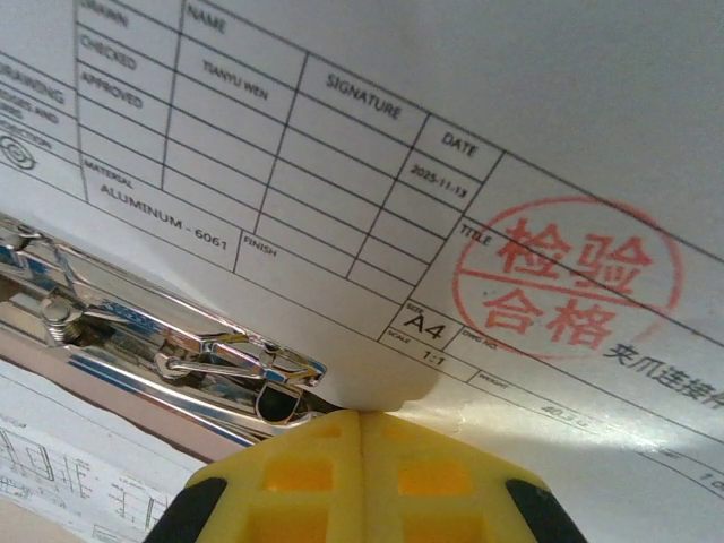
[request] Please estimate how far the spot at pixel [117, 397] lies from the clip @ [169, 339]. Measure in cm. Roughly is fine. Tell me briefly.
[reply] Between the spot at pixel [117, 397] and the clip @ [169, 339], the distance is 3 cm.
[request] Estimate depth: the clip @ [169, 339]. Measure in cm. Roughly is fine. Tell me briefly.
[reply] From where the picture was taken, the clip @ [169, 339] is about 8 cm away.
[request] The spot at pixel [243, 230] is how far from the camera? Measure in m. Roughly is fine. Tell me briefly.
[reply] The spot at pixel [243, 230] is at a depth of 0.06 m.
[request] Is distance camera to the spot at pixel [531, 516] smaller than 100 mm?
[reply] yes
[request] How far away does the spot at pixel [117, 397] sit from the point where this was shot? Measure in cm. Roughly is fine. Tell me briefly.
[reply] Seen from the camera, the spot at pixel [117, 397] lies at a depth of 10 cm.
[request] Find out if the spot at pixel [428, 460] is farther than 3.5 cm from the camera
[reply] yes
